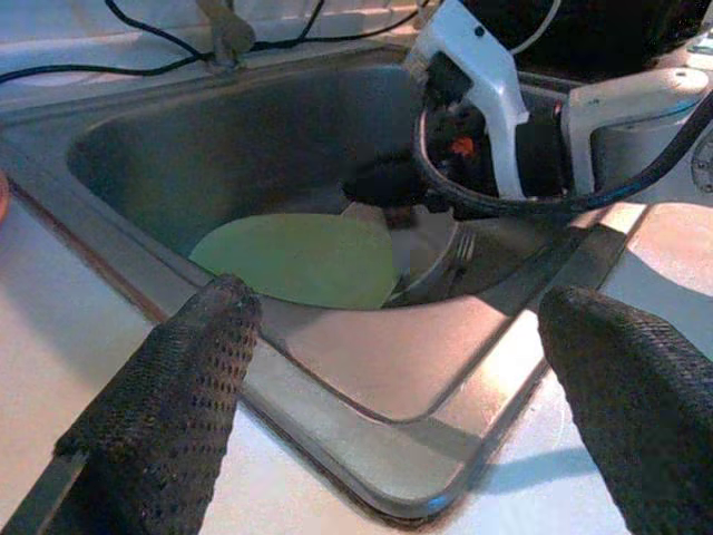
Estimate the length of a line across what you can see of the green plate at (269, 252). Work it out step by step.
Actual size ~ 20.8 cm
Endpoints: (199, 242), (394, 270)
Apparent size = sqrt((394 - 199)**2 + (270 - 242)**2) = 197 px
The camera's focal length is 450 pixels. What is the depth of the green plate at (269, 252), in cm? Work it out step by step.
Depth = focal length * actual size / apparent size = 450 * 20.8 / 197 = 47.5 cm
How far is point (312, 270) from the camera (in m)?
0.434
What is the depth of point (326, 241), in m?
0.466
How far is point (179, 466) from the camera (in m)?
0.065
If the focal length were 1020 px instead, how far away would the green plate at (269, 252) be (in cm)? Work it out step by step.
Depth = focal length * actual size / apparent size = 1020 * 20.8 / 197 = 107.7 cm
